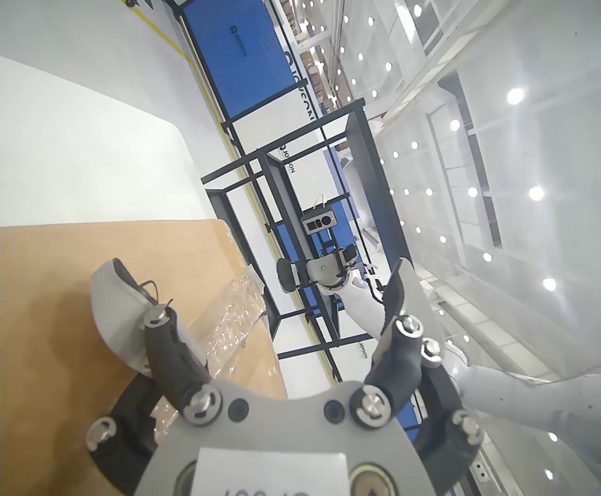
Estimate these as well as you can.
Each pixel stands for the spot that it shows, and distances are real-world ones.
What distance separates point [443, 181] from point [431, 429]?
Around 19.9 ft.

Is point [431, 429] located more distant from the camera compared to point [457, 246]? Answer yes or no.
No.

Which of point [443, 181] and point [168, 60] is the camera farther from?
Point [443, 181] is deeper.

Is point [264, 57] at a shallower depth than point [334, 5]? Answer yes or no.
Yes.

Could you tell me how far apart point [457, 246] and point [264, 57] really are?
roughly 17.4 ft

